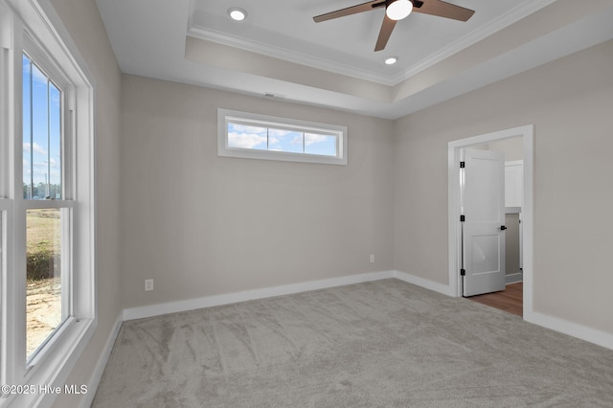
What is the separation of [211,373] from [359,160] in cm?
350

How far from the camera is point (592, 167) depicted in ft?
8.86

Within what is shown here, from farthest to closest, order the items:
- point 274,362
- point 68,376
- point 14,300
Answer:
point 274,362, point 68,376, point 14,300

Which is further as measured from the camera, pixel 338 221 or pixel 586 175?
pixel 338 221

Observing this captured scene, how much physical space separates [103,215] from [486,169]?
14.9 ft

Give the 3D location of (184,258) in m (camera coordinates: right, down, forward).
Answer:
(-1.42, 0.63, 3.49)

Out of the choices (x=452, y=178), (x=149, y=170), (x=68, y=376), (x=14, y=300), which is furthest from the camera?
(x=452, y=178)

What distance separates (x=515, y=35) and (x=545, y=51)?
0.33 metres

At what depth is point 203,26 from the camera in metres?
2.90

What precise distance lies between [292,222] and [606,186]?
3226 millimetres

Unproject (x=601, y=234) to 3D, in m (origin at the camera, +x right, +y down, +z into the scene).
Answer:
(2.59, 0.26, 2.64)

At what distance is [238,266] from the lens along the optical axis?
3789 millimetres

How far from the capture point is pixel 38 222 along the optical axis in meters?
1.47

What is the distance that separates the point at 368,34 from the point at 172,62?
1986 mm

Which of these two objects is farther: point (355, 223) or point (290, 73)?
point (355, 223)

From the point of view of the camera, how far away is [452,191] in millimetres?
4043

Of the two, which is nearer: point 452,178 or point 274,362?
point 274,362

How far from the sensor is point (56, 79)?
5.58ft

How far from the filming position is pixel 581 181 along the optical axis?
2.77 metres

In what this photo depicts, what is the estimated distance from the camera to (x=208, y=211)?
11.9 feet

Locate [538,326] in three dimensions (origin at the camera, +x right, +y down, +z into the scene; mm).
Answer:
(2342, 1231, 3037)

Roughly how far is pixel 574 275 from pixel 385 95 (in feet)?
9.56

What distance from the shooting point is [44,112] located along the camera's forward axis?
154cm
